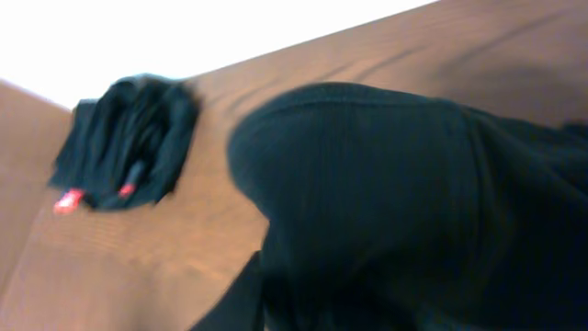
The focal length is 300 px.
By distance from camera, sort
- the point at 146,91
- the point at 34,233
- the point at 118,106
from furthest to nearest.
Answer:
1. the point at 34,233
2. the point at 146,91
3. the point at 118,106

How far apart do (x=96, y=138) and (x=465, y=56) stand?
510 mm

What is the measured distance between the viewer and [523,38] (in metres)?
0.29

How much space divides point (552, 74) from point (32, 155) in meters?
1.01

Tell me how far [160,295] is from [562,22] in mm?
562

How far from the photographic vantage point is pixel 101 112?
0.47 meters

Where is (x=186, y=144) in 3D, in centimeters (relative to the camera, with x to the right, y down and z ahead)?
(-17.5, -3.2, 49.7)

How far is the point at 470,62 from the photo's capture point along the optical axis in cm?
30.5

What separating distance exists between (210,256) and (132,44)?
1.270ft

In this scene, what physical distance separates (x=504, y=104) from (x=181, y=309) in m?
0.44

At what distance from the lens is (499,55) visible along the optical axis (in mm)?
292

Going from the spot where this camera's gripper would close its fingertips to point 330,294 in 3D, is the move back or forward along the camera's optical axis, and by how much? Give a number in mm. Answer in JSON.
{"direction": "back", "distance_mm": 26}

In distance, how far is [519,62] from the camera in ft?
0.92

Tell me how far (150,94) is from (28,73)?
389 mm

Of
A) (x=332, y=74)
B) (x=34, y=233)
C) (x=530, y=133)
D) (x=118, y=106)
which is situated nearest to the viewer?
(x=530, y=133)

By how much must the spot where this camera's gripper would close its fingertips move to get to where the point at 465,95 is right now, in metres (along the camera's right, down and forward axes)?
(0.175, -0.104, 0.202)

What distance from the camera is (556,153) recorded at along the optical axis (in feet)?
0.73

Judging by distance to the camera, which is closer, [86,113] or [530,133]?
[530,133]

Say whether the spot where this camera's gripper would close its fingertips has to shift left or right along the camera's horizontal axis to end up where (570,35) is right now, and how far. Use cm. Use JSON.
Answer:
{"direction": "right", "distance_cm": 25.1}

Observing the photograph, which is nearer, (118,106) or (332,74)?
(332,74)

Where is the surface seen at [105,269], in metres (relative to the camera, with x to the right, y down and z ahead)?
(-0.324, 0.184, 0.515)

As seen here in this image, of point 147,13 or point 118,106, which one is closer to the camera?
point 147,13

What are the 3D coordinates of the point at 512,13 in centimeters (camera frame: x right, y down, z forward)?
(22.4, -15.2, 29.9)

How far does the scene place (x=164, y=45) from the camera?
1.652 feet

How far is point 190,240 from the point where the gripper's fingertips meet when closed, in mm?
373

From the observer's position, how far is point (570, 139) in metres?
0.23

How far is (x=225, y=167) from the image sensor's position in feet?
1.45
